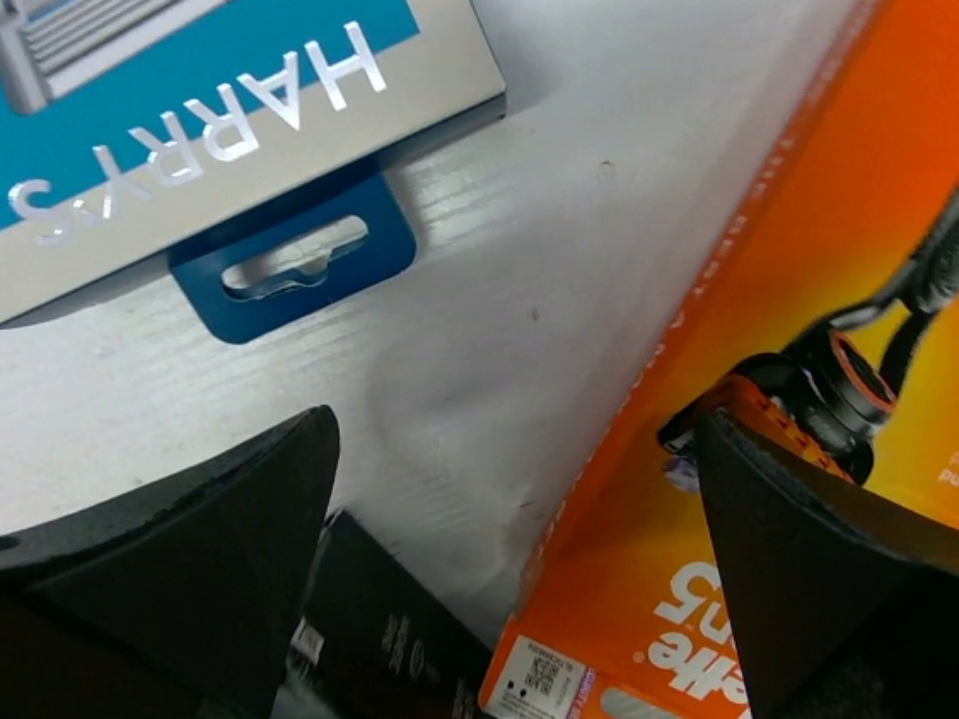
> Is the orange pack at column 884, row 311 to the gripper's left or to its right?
Right
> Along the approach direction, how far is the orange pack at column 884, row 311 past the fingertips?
1.5 centimeters
